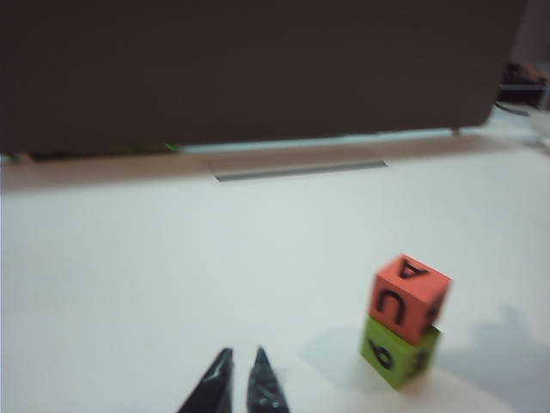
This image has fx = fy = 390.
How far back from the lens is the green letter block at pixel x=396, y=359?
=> The green letter block at pixel x=396, y=359 sits 358 mm from the camera.
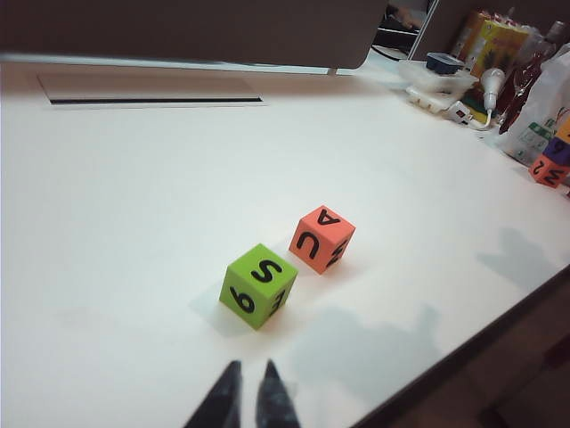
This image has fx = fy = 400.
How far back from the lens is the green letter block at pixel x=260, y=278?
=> The green letter block at pixel x=260, y=278 sits 366 mm from the camera.
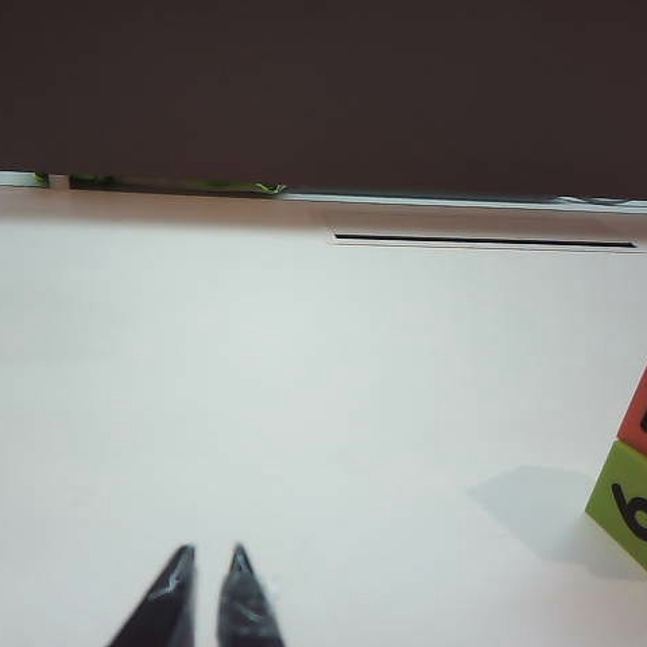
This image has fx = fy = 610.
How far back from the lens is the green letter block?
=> The green letter block sits 305 mm from the camera.
